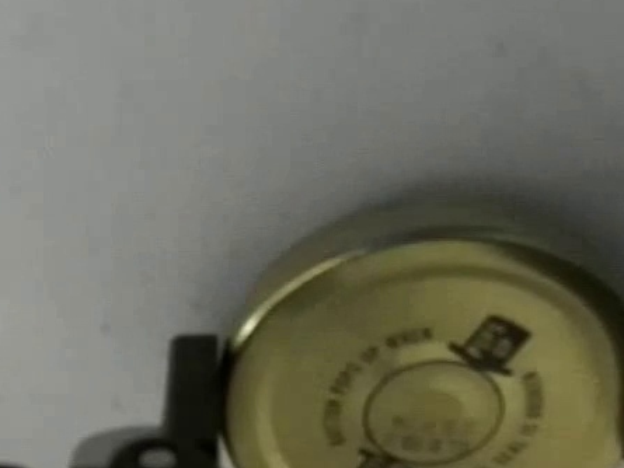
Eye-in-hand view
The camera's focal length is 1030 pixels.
How far away from the viewer does the lid @ column 435, row 397 sit? Tell me briefly.
I'd estimate 6.2 in.
Which one is more distant from the lens: the spot at pixel column 190, row 105 or the spot at pixel column 44, row 415? Tell me briefly.
The more distant is the spot at pixel column 44, row 415.
How distant is the spot at pixel column 592, row 69 from the lid @ column 435, row 397? Tell me briefly.
Approximately 2.1 in.
What's the camera depth reading for the spot at pixel column 303, row 65? Tell me briefly.
It's roughly 6.0 in from the lens.
